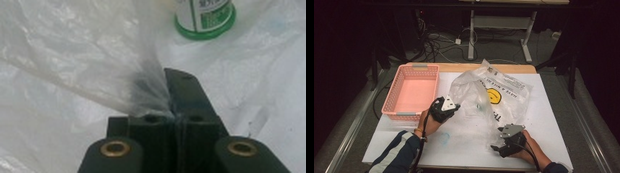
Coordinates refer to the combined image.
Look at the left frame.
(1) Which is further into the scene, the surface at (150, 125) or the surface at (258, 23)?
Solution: The farther one is the surface at (258, 23).
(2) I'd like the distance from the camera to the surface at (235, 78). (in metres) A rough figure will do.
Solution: I'd estimate 0.19 m.
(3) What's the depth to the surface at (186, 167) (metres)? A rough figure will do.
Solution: Around 0.09 m.
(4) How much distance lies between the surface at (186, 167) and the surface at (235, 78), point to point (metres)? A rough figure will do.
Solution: 0.11 m
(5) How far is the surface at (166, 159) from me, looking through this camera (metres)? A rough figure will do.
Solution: Around 0.09 m.
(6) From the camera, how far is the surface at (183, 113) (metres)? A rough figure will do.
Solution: Somewhere near 0.09 m.
